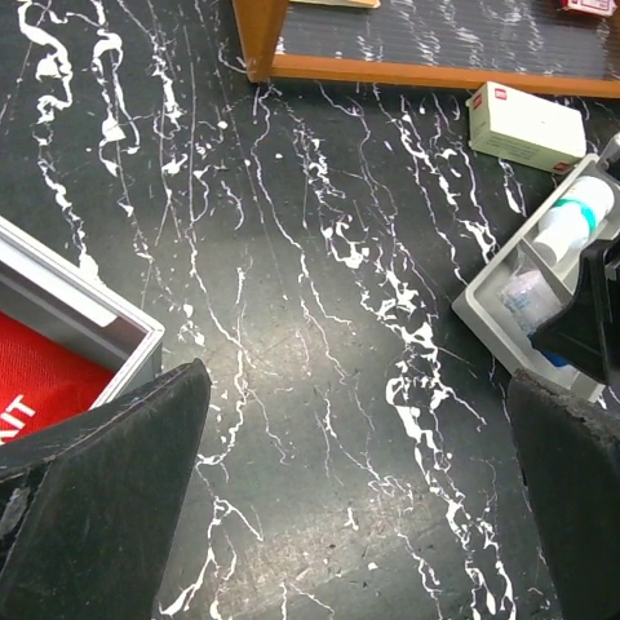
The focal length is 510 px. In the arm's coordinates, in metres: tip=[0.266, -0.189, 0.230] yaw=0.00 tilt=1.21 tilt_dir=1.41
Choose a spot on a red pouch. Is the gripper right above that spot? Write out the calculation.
Red pouch: pixel (22, 384)
Spot straight below the gripper: (236, 432)
Gap right in the image ≈ -0.125 m
Gap up in the image ≈ 0.021 m
Image right, in the arm's axes = (cos(yaw), sin(yaw)) = (cos(0.00), sin(0.00)) = (1.000, 0.000)
Image up, in the arm's axes = (-sin(yaw), cos(yaw)) = (0.000, 1.000)
Move = gap right · image right + gap up · image up = -0.125 · (1.000, 0.000) + 0.021 · (0.000, 1.000) = (-0.125, 0.021) m
Goal = tip + move = (0.266, -0.189) + (-0.125, 0.021) = (0.141, -0.168) m
Distance to move = √((-0.125)² + 0.021²) = 0.127 m
Lined up (within 0.02 m)? 0.127 ≥ 0.02, so no
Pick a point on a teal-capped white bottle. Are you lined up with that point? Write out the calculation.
Teal-capped white bottle: pixel (567, 226)
Spot straight below the gripper: (236, 432)
Gap right in the image ≈ 0.266 m
Gap up in the image ≈ 0.182 m
Image right, in the arm's axes = (cos(yaw), sin(yaw)) = (cos(0.00), sin(0.00)) = (1.000, 0.000)
Image up, in the arm's axes = (-sin(yaw), cos(yaw)) = (0.000, 1.000)
Move = gap right · image right + gap up · image up = 0.266 · (1.000, 0.000) + 0.182 · (0.000, 1.000) = (0.266, 0.182) m
Goal = tip + move = (0.266, -0.189) + (0.266, 0.182) = (0.532, -0.007) m
Distance to move = √(0.266² + 0.182²) = 0.322 m
Lined up (within 0.02 m)? 0.322 ≥ 0.02, so no
